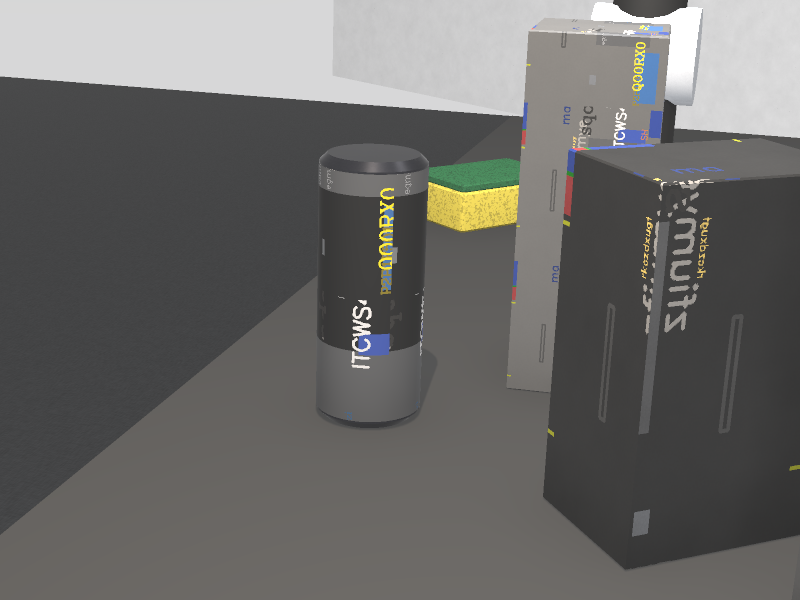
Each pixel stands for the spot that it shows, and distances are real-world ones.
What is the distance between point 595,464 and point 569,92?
0.205 m

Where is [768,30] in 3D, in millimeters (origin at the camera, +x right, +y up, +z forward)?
(1265, 925, 4347)

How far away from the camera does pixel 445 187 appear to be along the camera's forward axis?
1.001 meters

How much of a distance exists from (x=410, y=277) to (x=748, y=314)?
17.7cm

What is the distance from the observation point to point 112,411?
221.0cm

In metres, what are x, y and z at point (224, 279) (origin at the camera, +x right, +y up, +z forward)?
(-0.412, 0.048, 2.969)

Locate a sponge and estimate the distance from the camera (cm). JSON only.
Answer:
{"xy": [474, 195], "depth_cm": 98.9}

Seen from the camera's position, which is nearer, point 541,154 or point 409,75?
point 541,154

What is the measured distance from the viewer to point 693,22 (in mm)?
834

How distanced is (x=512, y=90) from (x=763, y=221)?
16.199 feet

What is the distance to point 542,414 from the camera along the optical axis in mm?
652

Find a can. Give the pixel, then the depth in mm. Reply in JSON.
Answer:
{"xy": [370, 283], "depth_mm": 601}

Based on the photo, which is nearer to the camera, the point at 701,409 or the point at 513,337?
the point at 701,409

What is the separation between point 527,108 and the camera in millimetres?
636

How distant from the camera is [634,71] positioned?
24.40 inches

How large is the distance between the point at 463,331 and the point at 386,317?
170 millimetres

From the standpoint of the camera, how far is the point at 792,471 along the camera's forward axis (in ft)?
1.713

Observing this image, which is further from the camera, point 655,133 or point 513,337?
point 513,337

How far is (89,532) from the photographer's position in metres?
0.519
